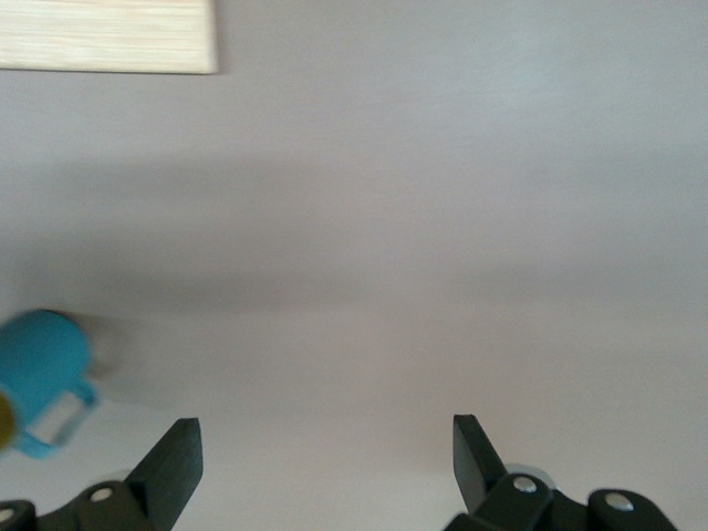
Prompt: Tell me how much farther the gripper must advance to line up with the small teal handle.
Response: Roughly 16.2 cm.

Prompt: How far in front of the end effector tip, along its axis, is the cup?
Response: Approx. 17.3 cm.

Prompt: In the image from the wrist camera, what shift lines the gripper up on the small teal handle?
Response: 24.4 cm to the left and 9.7 cm down should do it.

Prompt: My fingers vs the cup: how far apart, left to right?
Response: Close to 23.4 cm to the left.

